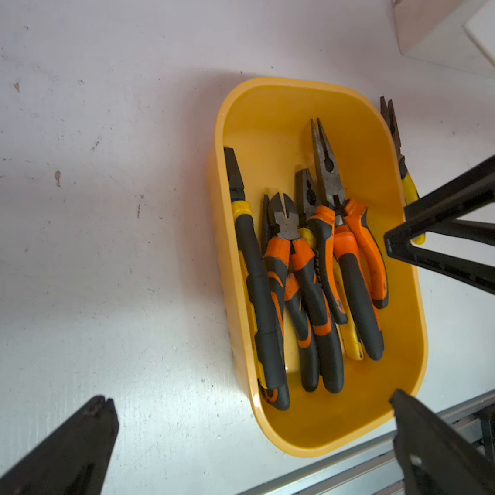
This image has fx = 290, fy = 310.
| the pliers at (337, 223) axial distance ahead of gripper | 7.1 inches |
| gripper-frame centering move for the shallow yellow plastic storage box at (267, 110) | right: 0.6 inches; up: 2.9 inches |
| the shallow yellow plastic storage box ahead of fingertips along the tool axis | 7.6 inches |
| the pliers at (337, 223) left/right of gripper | right |
